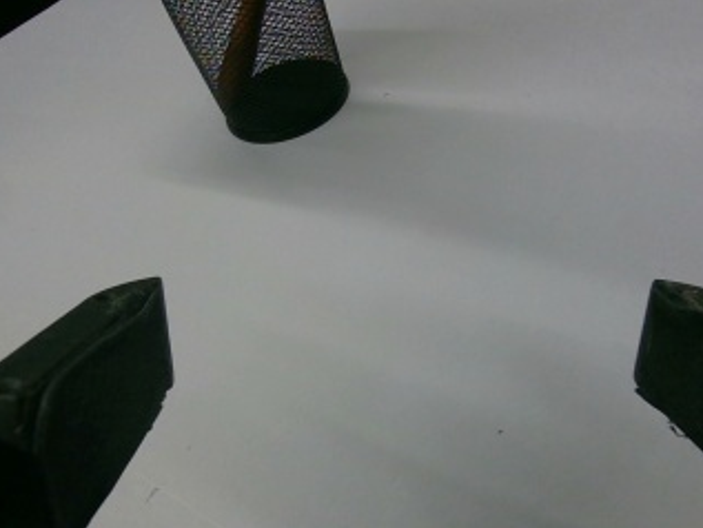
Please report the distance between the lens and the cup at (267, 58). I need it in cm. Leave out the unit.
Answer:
25.2
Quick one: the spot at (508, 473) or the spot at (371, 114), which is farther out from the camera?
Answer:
spot at (371, 114)
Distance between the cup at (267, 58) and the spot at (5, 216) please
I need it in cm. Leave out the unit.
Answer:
20.2
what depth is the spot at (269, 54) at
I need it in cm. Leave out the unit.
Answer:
25.0
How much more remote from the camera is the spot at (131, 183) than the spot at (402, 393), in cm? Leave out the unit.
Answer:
12.5
